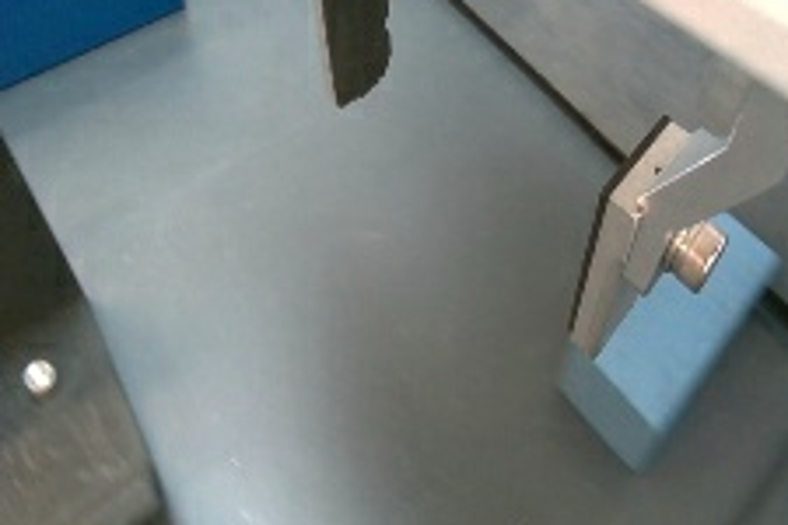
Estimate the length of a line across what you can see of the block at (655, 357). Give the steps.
Physical size ≈ 10.3 cm
Endpoints: (589, 424), (765, 248)
Apparent size = sqrt((765 - 589)^2 + (424 - 248)^2) = 249 px
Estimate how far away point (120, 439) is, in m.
0.199
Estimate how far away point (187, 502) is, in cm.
19.7
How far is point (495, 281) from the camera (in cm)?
25.6
